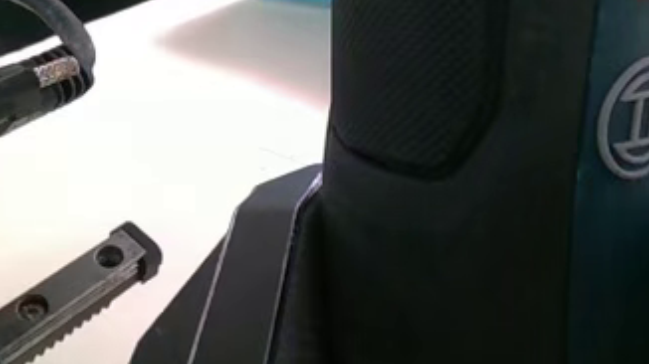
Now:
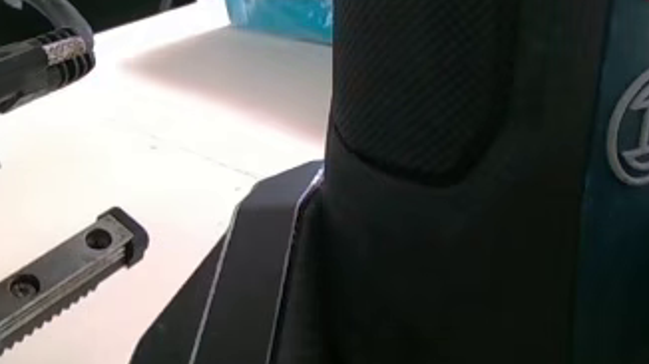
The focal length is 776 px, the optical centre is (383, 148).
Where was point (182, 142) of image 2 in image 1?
[209, 120]
